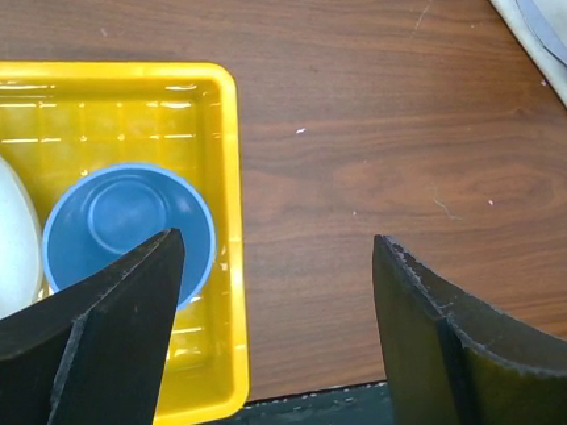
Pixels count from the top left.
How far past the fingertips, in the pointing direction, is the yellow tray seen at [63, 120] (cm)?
18.9 centimetres.
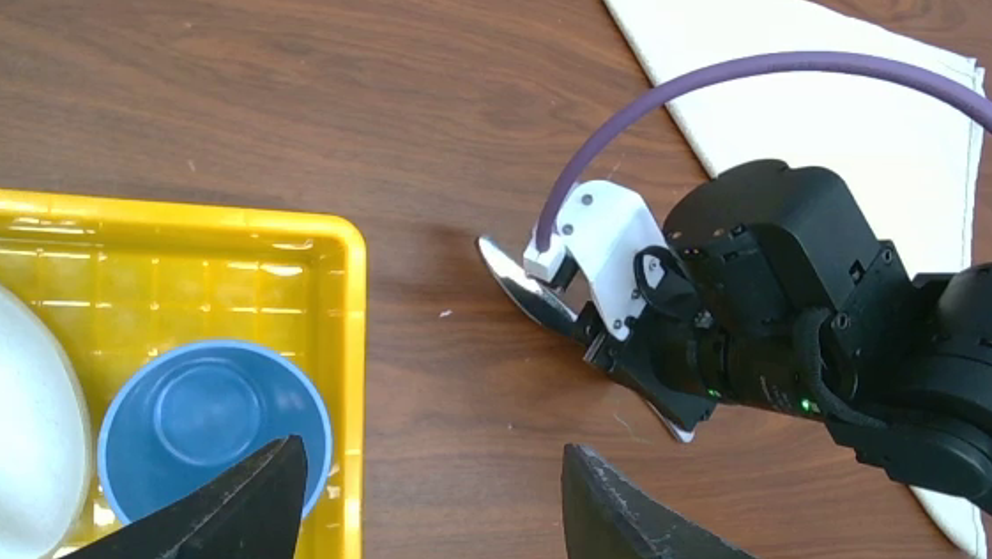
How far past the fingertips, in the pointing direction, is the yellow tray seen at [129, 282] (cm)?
19.2 centimetres.
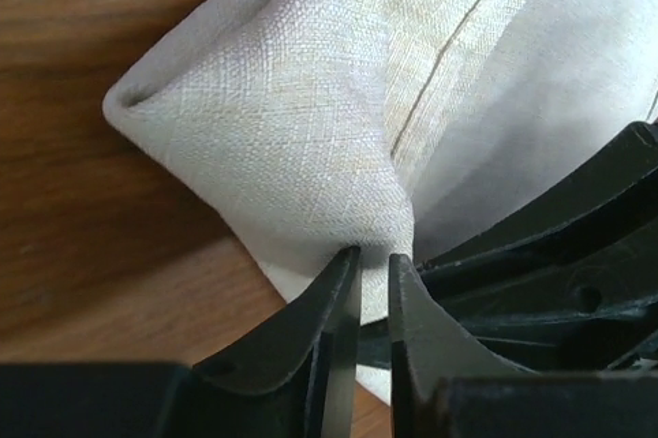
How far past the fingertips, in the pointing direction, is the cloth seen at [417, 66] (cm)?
5.7 centimetres.
